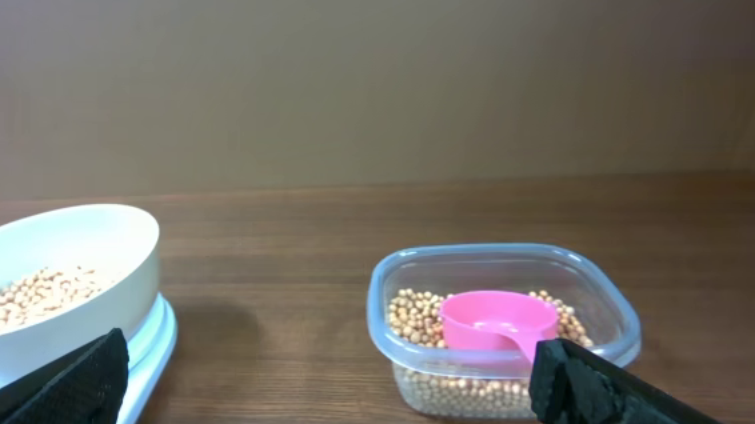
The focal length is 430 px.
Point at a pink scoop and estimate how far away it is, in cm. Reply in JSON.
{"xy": [494, 320], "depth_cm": 31.3}
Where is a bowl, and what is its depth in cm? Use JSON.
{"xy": [91, 235], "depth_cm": 38.3}
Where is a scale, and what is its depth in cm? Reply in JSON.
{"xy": [152, 340], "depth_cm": 32.8}
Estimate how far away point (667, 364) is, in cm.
30.9
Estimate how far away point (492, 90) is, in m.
0.567
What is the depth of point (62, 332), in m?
0.257
